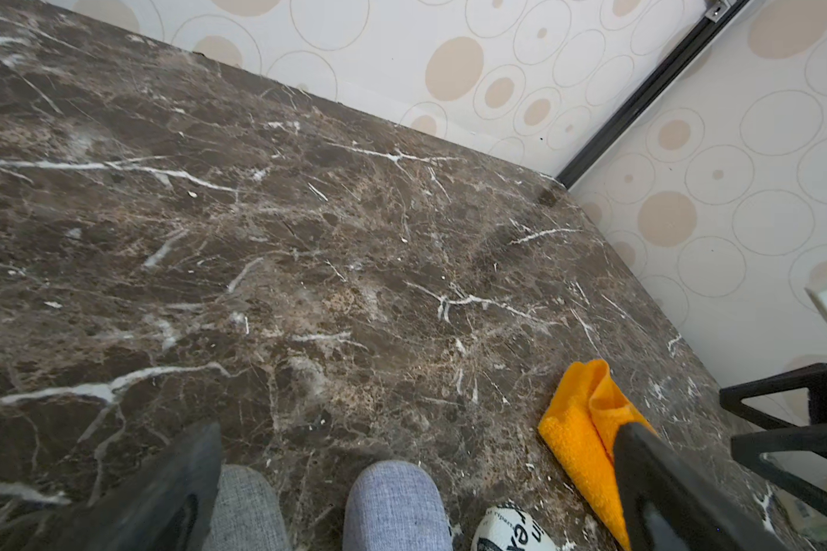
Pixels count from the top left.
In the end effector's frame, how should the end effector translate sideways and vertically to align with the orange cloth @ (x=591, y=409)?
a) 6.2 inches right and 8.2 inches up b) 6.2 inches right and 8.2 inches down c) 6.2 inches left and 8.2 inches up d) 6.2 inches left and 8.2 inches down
b
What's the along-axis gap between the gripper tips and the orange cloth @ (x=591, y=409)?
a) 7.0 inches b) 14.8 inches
a
